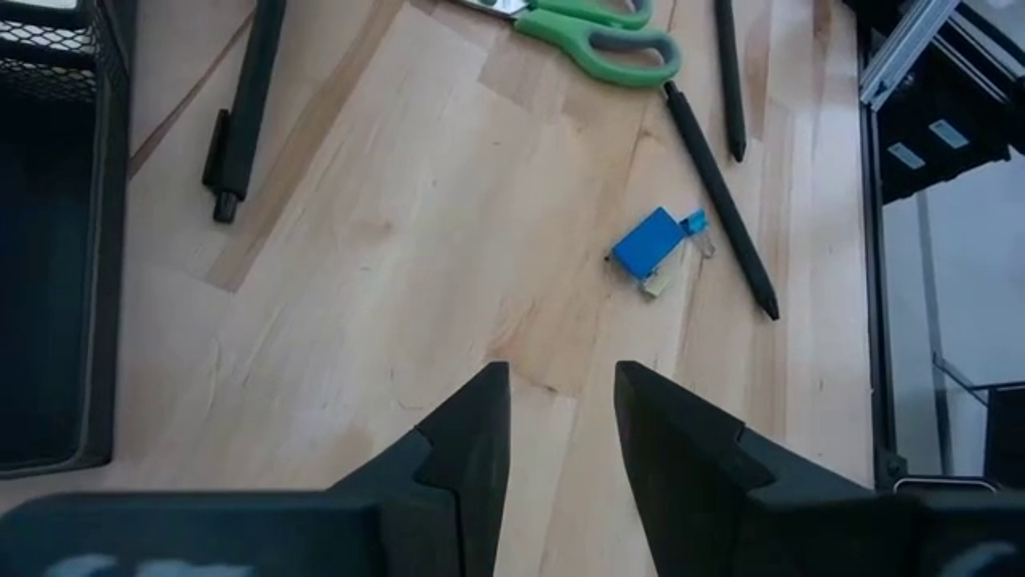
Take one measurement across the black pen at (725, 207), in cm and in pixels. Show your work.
True size ~ 14.5 cm
Edges: (668, 83), (776, 319)
Apparent size = sqrt((776 - 668)**2 + (319 - 83)**2) = 260 px
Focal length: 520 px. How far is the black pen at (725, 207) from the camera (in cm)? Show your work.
Depth = focal length * true size / apparent size = 520 * 14.5 / 260 = 29.0 cm
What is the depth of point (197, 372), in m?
0.16
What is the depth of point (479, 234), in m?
0.22
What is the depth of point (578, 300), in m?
0.23
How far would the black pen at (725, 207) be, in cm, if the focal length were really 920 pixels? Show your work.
Depth = focal length * true size / apparent size = 920 * 14.5 / 260 = 51.3 cm
